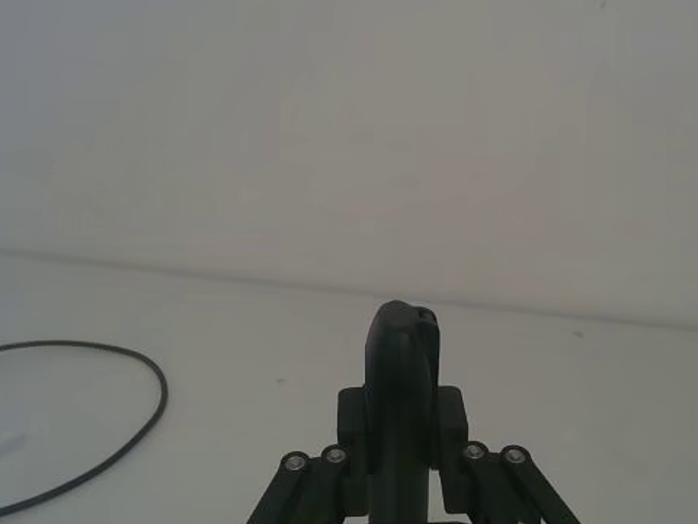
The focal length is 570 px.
- nearer the camera? the spot at (374, 470) or the spot at (7, 451)
Reply in plain English.
- The spot at (374, 470) is nearer.
- Give the 3D distance separating the spot at (182, 64) and the spot at (580, 105). Reply in plain English.
- Estimated: 15.4 in.
- The spot at (489, 144) and the spot at (631, 457): which is further from the camera? Reply in plain English.
- My answer is the spot at (489, 144).
- distance from the spot at (374, 470) to the spot at (388, 252)? Reply in plain English.
- About 19.4 in apart.
- Checking: how far is the spot at (388, 252) from my camera right now? Reply in plain English.
- 25.1 in from the camera.
- Is the spot at (182, 64) less than 47 in out from the lens?
- yes
- Under 49 in from the camera, the spot at (580, 105)?
- yes
